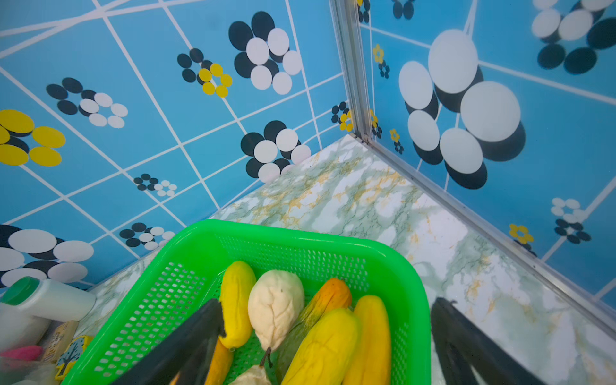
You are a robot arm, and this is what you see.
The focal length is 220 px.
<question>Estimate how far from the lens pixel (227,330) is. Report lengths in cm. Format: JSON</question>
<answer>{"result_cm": 27.3}</answer>
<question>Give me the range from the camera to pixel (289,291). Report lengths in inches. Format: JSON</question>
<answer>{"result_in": 10.9}</answer>
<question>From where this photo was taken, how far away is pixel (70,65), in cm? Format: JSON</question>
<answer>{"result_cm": 31.3}</answer>
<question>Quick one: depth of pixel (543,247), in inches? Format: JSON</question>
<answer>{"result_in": 12.1}</answer>
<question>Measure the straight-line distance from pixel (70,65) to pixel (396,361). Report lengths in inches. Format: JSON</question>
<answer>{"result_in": 22.2}</answer>
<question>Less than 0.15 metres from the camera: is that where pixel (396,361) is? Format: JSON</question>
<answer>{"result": false}</answer>
